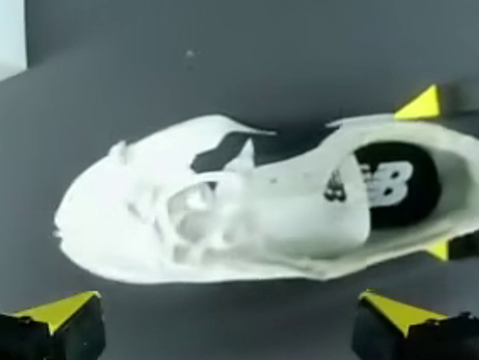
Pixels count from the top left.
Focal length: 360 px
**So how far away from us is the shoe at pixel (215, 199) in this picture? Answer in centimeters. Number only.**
18.9

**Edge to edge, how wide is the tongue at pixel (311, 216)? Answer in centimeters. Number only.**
5.9

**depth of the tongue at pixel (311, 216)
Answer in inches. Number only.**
7.0

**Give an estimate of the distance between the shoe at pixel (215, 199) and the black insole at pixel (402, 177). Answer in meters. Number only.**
0.127

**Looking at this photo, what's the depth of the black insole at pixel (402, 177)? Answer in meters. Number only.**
0.220

